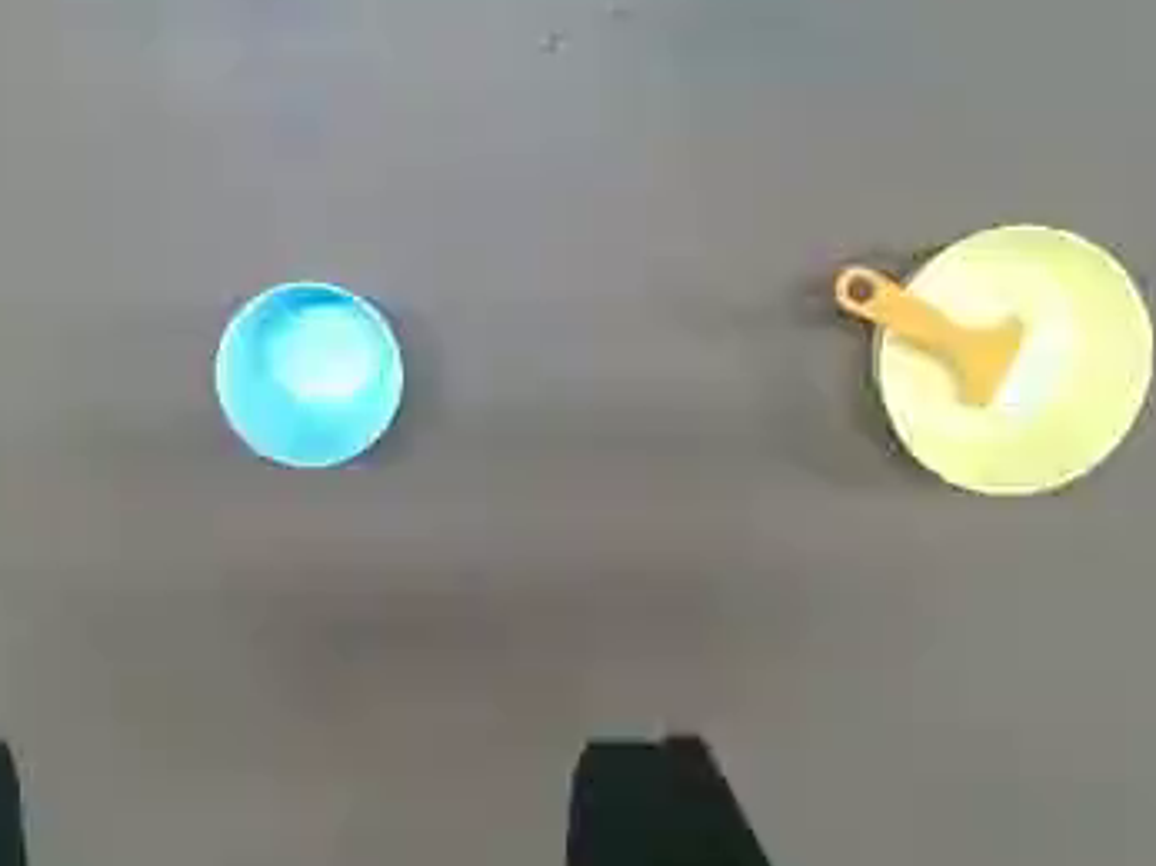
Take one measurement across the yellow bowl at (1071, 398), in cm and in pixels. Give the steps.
Actual size ≈ 11.8 cm
Edges: (1014, 228), (1014, 494)
Size in pixels = 494 - 228 = 266 px
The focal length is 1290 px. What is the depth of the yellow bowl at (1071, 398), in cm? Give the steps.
Distance = focal length × actual size / size in pixels = 1290 × 11.8 / 266 = 57.2 cm
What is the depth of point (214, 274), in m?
0.60
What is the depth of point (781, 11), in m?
0.58
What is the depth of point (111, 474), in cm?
61.8
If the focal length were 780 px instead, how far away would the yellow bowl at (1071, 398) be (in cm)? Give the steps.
Distance = focal length × actual size / size in pixels = 780 × 11.8 / 266 = 34.6 cm
